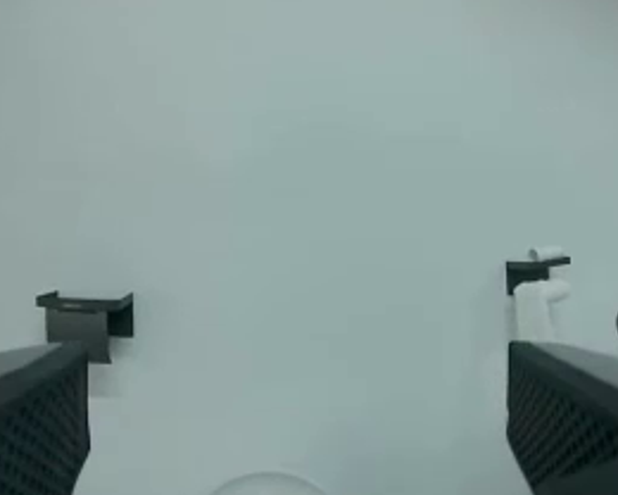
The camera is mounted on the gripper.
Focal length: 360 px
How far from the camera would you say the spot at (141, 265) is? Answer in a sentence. The depth of the spot at (141, 265) is 74.5 cm.
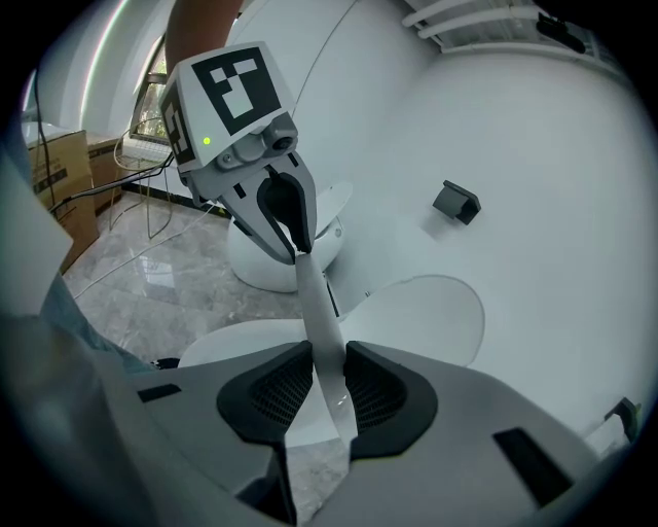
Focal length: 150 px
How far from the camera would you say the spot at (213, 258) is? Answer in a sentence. The depth of the spot at (213, 258) is 90.9 cm.
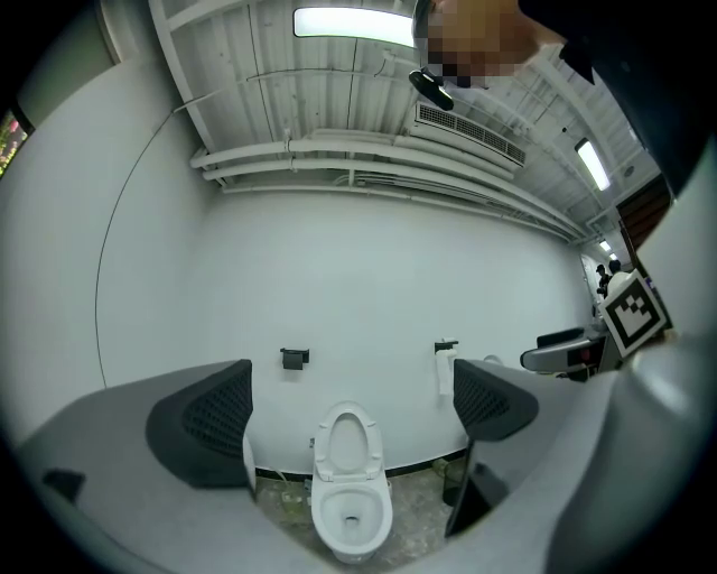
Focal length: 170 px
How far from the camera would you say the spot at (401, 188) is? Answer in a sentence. The depth of the spot at (401, 188) is 156.4 cm.
